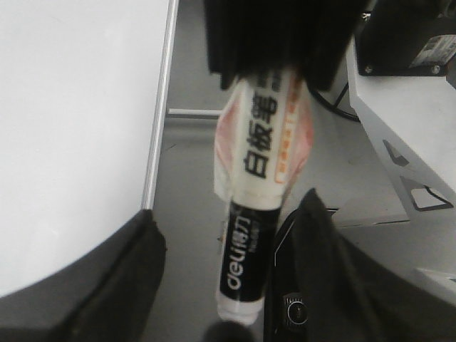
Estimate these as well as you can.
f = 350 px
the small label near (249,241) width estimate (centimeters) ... 1.4
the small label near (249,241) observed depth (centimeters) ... 10.0
